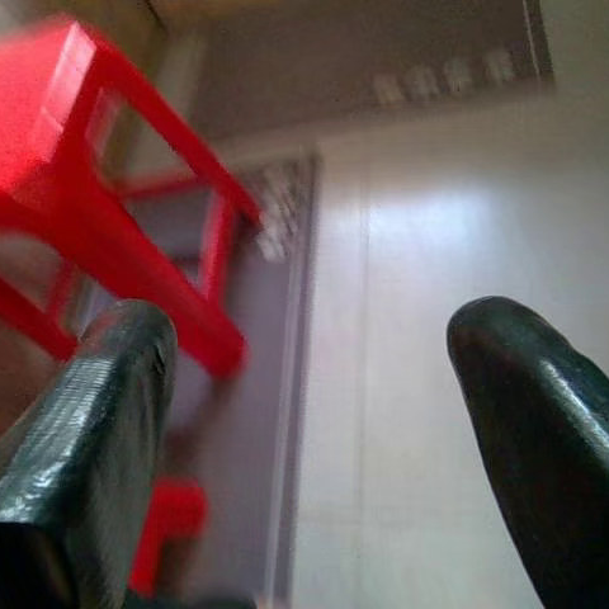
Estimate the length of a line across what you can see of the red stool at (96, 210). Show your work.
True span ≈ 39.9 cm
Edges: (13, 325), (170, 109)
Apparent span = √((170 - 13)² + (325 - 109)²) = 267 px
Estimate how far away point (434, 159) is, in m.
0.919
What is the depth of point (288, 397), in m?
0.818
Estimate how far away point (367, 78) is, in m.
1.068
